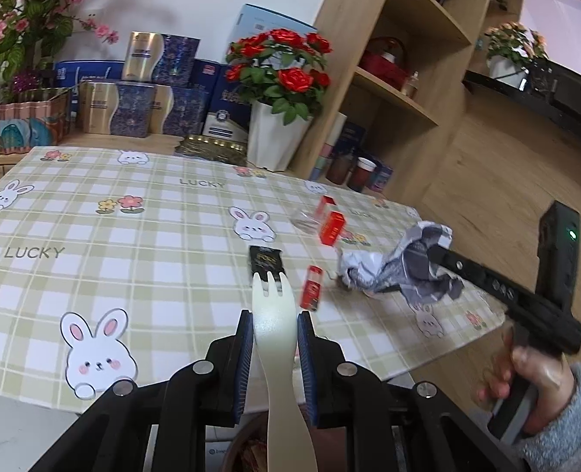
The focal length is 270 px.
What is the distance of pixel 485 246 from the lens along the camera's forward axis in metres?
0.725

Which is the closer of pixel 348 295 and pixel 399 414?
pixel 399 414

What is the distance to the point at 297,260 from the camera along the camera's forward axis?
40.7cm

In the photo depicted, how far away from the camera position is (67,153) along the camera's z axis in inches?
16.23

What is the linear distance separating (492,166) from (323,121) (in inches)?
24.24

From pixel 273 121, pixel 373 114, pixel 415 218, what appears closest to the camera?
pixel 273 121

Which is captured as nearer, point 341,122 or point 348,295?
point 348,295

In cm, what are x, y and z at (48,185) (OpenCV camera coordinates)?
(-41.6, -9.5, 31.4)

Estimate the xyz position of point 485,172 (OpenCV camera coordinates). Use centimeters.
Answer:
(68.8, -23.2, 73.5)

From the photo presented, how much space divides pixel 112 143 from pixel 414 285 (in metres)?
0.764

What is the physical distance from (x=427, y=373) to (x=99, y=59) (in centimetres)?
167.8

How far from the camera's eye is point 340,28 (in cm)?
62.8

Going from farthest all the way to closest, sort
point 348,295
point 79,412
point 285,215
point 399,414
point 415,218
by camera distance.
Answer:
1. point 415,218
2. point 285,215
3. point 348,295
4. point 79,412
5. point 399,414

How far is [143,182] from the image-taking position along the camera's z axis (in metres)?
0.427

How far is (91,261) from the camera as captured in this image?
25.1 cm

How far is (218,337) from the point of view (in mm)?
250

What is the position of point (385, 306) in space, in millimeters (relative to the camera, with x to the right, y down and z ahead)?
(154, 110, 397)

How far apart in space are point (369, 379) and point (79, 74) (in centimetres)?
101.9

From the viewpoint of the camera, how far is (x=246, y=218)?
45.3cm

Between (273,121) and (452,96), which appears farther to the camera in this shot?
(452,96)

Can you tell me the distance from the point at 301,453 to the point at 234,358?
6.0cm

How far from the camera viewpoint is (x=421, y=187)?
3.105ft

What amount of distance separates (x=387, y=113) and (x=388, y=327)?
3.186ft
